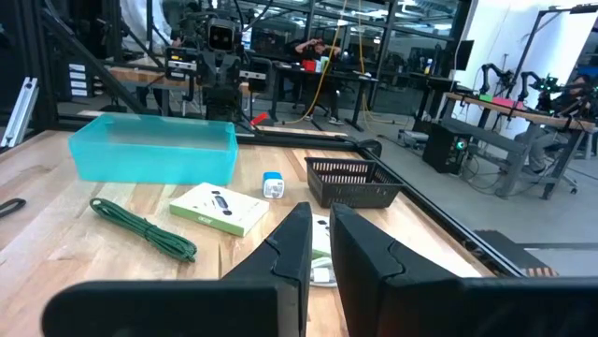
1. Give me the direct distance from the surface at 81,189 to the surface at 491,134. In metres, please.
In the real scene, the surface at 81,189 and the surface at 491,134 are separated by 3.54 m, point to point.
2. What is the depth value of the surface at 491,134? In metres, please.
The camera sees the surface at 491,134 at a depth of 3.11 m.
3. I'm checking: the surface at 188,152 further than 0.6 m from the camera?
no
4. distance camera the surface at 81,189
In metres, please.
The surface at 81,189 lies at roughly 0.45 m from the camera.
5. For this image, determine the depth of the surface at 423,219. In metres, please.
The surface at 423,219 is at a depth of 0.52 m.
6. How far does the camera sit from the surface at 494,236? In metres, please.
The distance from the camera to the surface at 494,236 is 2.20 m.
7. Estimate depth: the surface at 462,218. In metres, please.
From the lens, the surface at 462,218 is about 2.45 m away.
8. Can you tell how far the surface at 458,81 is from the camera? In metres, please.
The surface at 458,81 is at a depth of 3.85 m.
